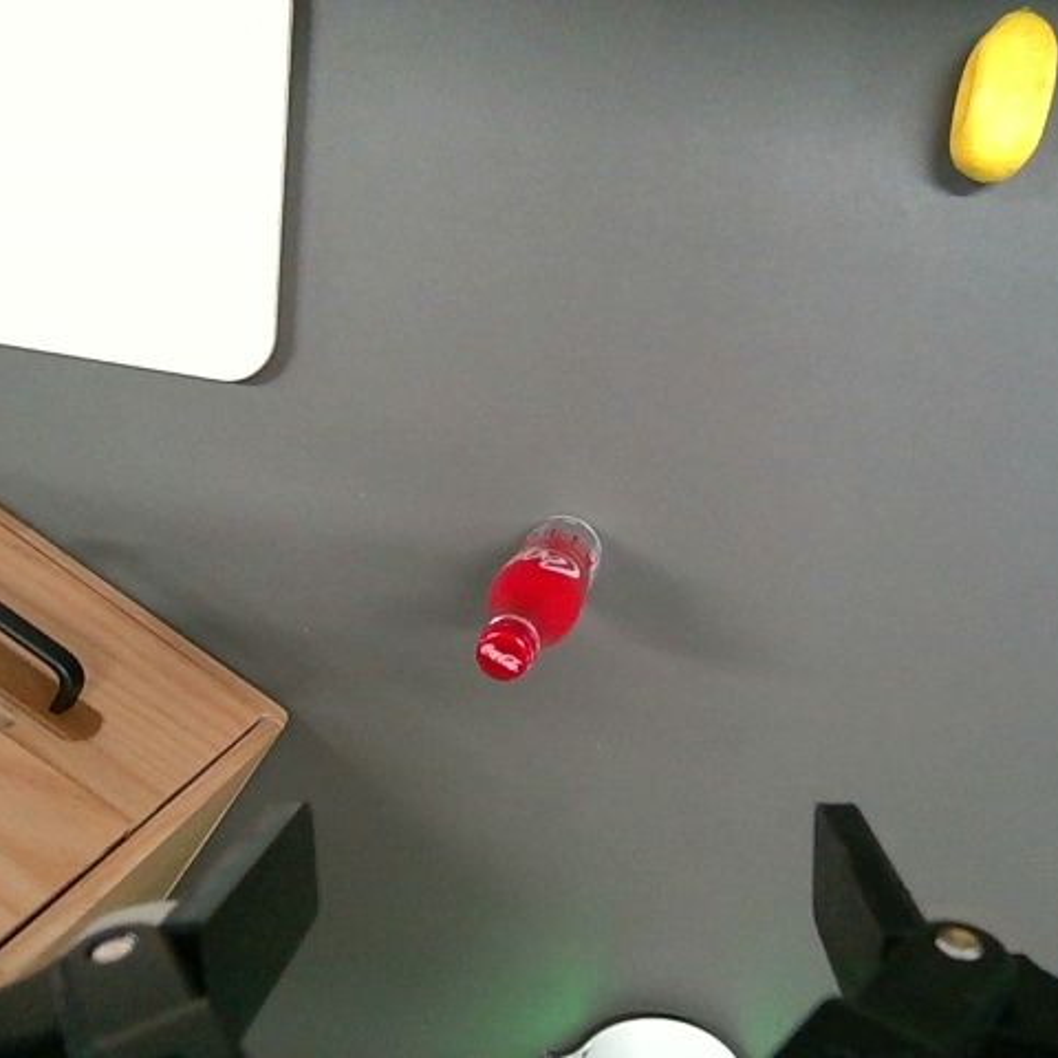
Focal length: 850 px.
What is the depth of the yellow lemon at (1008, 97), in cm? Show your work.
True size ≈ 5.1 cm
Edge pixels: (960, 84), (1049, 109)
Size in the image = sqrt((1049 - 960)^2 + (109 - 84)^2) = 92 px
Depth = focal length * true size / size in the image = 850 * 5.1 / 92 = 47.1 cm
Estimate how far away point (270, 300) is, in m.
0.568
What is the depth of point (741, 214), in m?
0.538
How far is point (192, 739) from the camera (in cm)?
56.6
